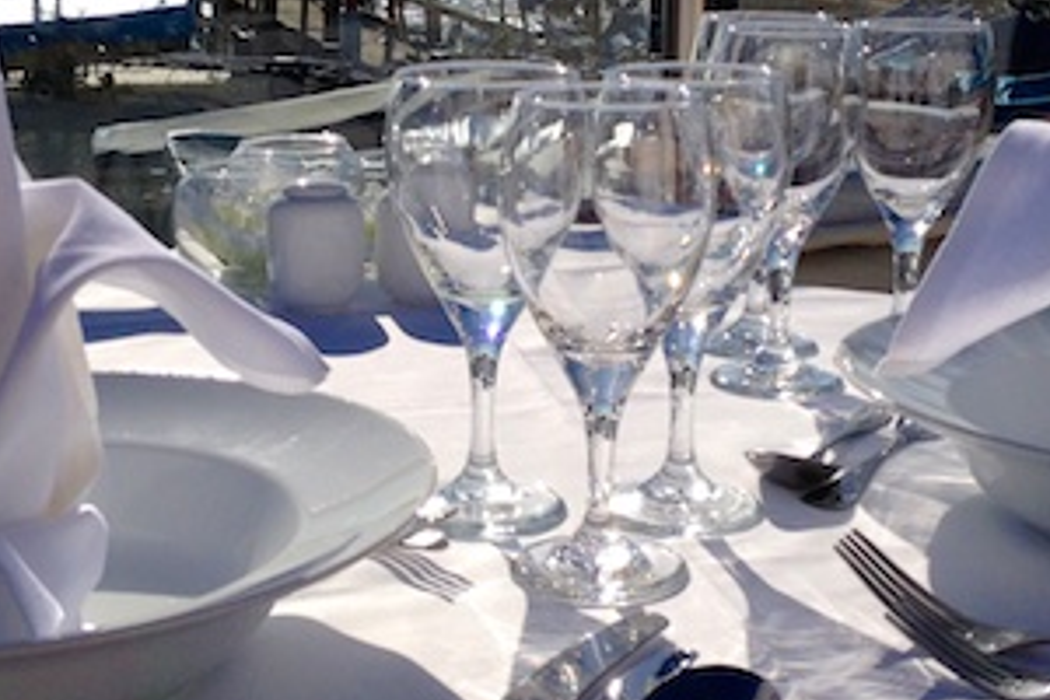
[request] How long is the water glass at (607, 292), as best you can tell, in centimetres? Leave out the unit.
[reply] 16.1
